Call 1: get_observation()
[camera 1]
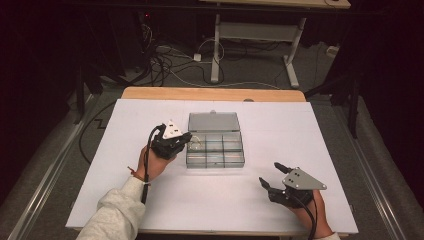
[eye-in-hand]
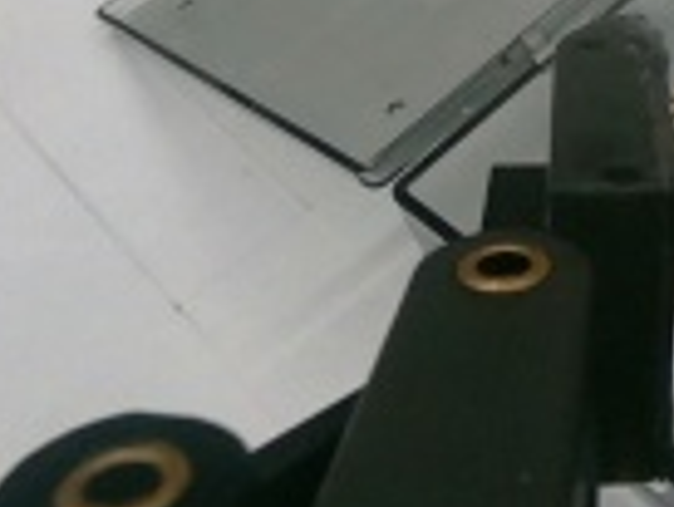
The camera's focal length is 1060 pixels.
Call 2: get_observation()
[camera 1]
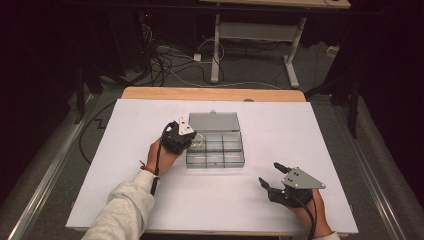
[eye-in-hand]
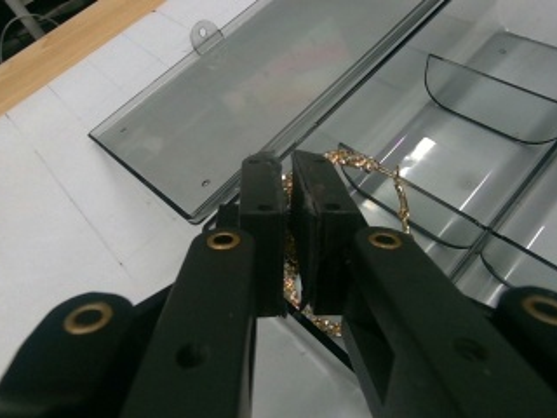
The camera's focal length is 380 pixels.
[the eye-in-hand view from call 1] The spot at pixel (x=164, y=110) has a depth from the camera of 243 mm.
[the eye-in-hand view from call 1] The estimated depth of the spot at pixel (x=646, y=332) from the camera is 81 mm.
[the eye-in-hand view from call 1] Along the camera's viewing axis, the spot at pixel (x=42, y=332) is 220 mm out.
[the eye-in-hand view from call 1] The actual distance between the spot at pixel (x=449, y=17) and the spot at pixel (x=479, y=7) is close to 7 mm.
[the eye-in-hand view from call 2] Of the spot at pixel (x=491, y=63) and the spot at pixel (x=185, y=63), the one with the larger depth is the spot at pixel (x=185, y=63).
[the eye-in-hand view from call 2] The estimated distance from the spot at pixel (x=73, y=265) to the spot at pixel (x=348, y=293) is 137 mm.
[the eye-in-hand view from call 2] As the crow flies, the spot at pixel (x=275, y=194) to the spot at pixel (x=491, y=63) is 159 mm.
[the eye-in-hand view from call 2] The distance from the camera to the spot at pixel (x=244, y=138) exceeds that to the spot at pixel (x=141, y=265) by 28 mm.
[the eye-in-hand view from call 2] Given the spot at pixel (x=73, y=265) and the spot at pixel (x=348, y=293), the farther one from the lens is the spot at pixel (x=73, y=265).
